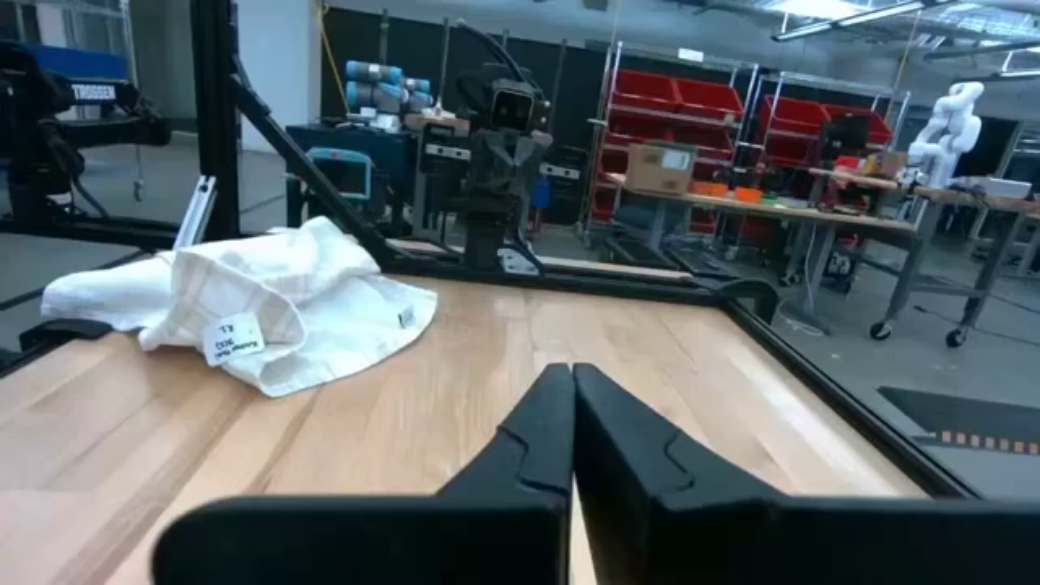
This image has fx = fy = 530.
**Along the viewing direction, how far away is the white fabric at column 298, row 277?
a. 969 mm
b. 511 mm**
b. 511 mm

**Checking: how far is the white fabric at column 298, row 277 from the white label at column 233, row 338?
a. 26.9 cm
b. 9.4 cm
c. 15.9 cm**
b. 9.4 cm

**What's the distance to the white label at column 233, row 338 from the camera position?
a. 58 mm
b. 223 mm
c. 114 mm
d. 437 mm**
d. 437 mm

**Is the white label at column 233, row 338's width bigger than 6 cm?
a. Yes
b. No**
b. No

